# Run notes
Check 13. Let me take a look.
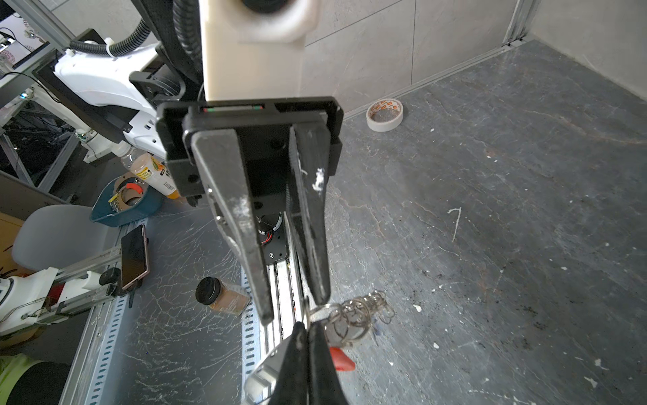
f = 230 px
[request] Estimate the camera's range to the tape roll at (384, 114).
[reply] About 60.5 centimetres
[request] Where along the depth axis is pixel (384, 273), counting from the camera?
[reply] About 41.5 centimetres
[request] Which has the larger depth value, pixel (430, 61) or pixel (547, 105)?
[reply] Pixel (430, 61)
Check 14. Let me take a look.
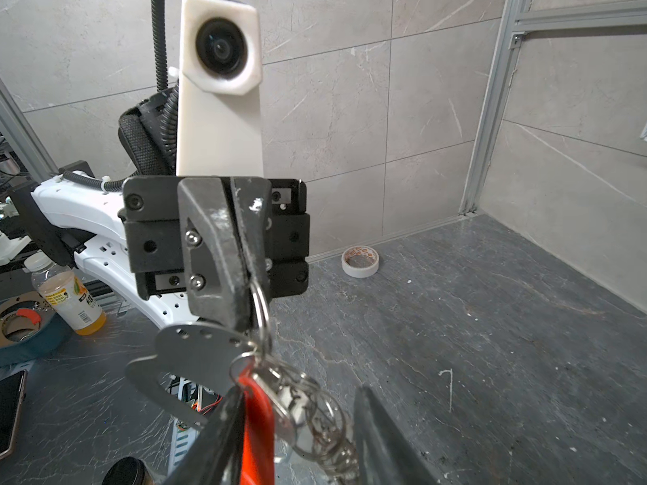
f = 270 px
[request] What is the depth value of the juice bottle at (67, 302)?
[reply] About 53.1 centimetres
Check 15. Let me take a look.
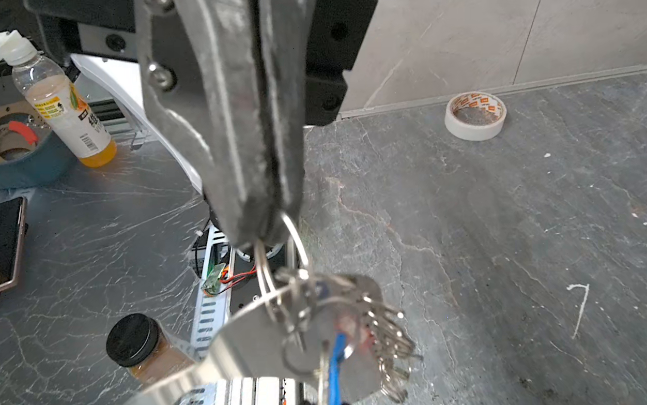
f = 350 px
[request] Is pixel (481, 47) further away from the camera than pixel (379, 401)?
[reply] Yes
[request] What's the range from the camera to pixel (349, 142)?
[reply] About 59.4 centimetres
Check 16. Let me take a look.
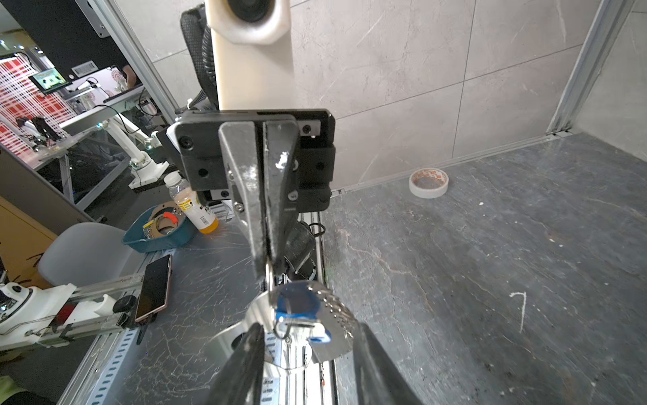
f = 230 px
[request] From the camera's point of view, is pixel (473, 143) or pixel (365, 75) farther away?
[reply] Pixel (473, 143)
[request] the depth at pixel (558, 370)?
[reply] About 30.7 centimetres
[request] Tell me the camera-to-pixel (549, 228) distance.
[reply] About 44.0 centimetres
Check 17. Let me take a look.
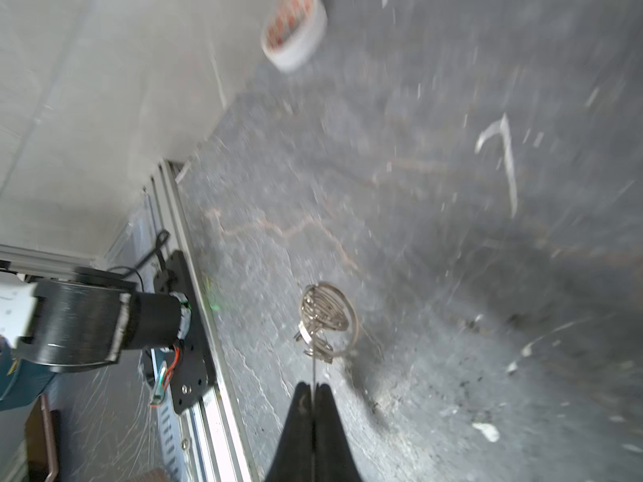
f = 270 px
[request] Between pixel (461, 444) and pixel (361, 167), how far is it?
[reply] About 21.0 centimetres
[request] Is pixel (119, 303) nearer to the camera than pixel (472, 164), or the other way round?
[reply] Pixel (472, 164)
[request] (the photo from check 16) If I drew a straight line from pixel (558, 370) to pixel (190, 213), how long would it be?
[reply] About 79.2 centimetres
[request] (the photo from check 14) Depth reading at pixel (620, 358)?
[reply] About 48.0 centimetres
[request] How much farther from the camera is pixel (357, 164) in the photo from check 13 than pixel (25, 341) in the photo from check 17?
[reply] 32.0 centimetres
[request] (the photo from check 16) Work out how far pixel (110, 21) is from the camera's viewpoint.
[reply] About 46.8 centimetres
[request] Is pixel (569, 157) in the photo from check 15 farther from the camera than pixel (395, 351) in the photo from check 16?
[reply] Yes
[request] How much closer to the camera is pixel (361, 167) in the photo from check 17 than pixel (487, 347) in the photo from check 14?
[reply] 24.5 centimetres
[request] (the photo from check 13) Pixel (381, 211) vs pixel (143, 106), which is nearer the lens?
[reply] Pixel (143, 106)
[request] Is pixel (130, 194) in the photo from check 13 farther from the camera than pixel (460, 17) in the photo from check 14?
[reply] Yes
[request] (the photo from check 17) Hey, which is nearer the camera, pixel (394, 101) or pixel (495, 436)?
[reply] Pixel (495, 436)
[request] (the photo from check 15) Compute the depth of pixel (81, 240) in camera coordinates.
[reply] About 53.2 centimetres
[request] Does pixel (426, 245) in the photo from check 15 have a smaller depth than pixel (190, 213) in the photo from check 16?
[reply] Yes
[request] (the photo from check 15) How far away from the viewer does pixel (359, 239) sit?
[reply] About 47.0 centimetres
